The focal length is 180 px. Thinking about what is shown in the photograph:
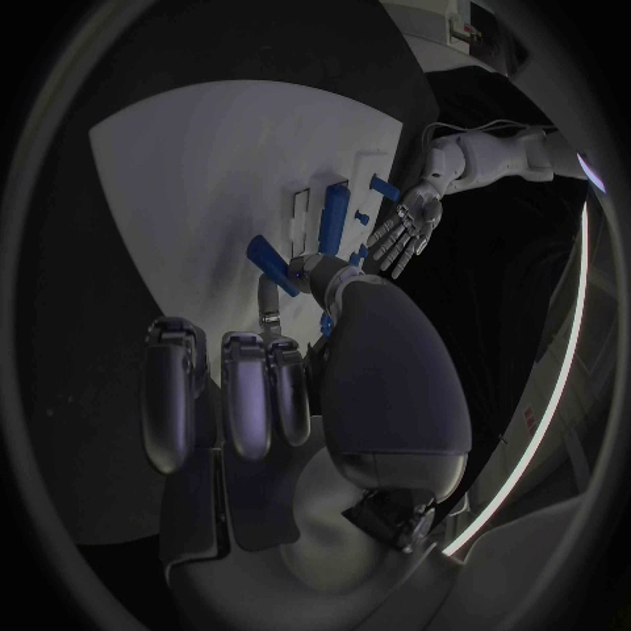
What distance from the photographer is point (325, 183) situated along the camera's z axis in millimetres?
171

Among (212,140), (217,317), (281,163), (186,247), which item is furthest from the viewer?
(217,317)

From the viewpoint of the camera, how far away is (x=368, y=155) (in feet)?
0.679

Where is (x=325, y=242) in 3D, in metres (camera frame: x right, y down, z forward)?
(0.015, -0.059, 0.174)

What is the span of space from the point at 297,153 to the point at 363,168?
13.4 cm

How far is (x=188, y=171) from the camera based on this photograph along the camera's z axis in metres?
0.074

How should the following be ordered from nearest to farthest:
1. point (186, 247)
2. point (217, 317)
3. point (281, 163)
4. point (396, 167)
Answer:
point (186, 247), point (281, 163), point (217, 317), point (396, 167)

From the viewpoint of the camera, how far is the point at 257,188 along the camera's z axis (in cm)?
11.8

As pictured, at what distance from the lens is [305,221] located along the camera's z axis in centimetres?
17.5

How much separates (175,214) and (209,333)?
9.5 centimetres

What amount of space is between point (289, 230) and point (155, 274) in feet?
0.397

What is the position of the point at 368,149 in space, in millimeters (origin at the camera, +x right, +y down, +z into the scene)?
(81, -186, 198)

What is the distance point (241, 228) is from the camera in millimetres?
126

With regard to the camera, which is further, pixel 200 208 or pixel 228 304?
pixel 228 304

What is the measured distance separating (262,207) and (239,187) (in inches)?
1.06

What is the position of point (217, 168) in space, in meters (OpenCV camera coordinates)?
(-0.058, -0.073, 0.087)

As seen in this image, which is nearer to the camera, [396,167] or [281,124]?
[281,124]

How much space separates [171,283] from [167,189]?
0.168ft

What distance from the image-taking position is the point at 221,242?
11.8 cm

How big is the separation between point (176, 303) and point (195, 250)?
0.035 m

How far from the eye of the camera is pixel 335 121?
13.5 cm

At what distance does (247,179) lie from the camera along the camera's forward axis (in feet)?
0.355
